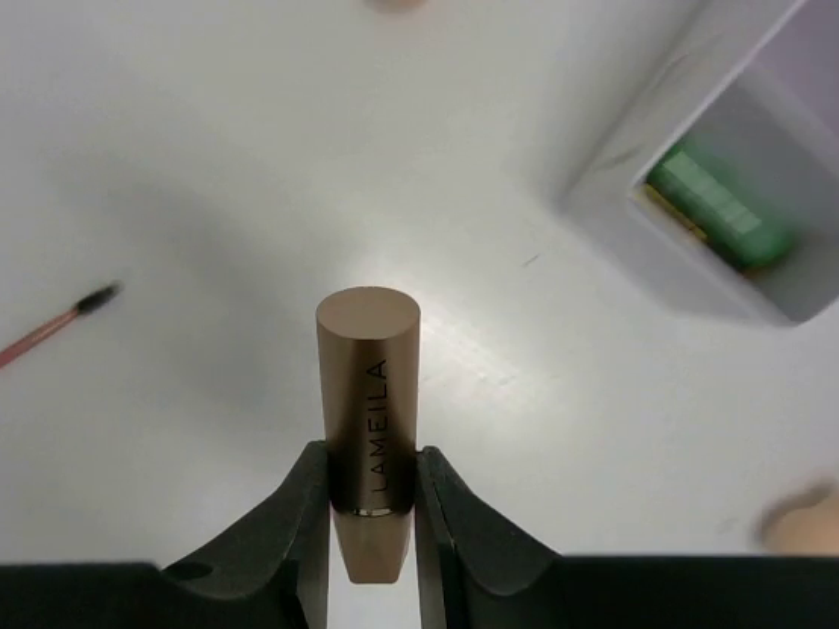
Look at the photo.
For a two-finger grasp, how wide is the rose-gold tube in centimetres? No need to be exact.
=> 2 centimetres
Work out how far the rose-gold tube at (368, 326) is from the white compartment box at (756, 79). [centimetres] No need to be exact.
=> 18 centimetres
